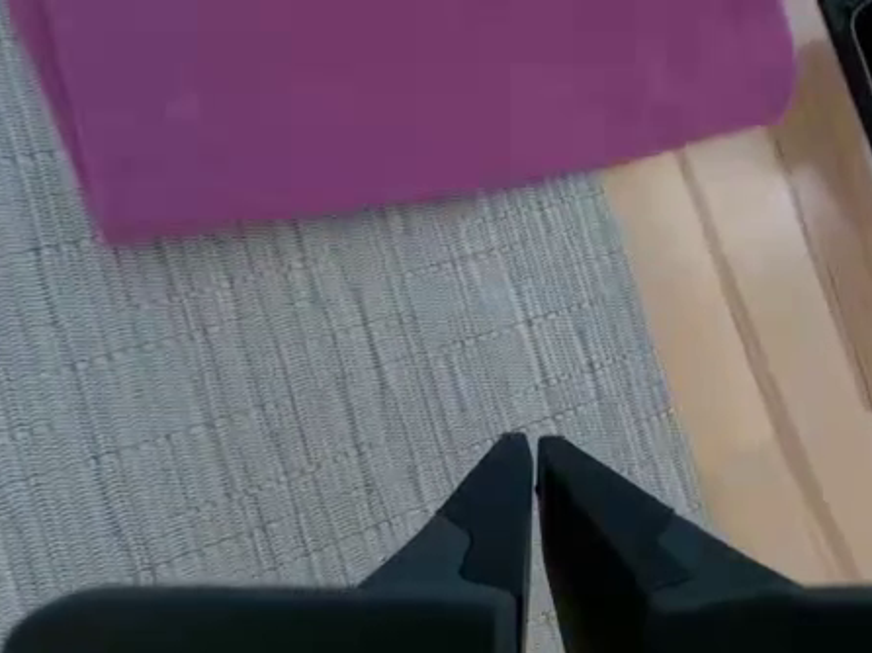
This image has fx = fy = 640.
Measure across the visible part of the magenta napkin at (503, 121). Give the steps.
Actual size: about 23.4 cm
Endpoints: (57, 121), (767, 121)
Size in pixels = 767 - 57 = 710 px
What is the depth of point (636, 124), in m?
0.22
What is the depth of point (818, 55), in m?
0.25
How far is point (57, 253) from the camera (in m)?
0.16
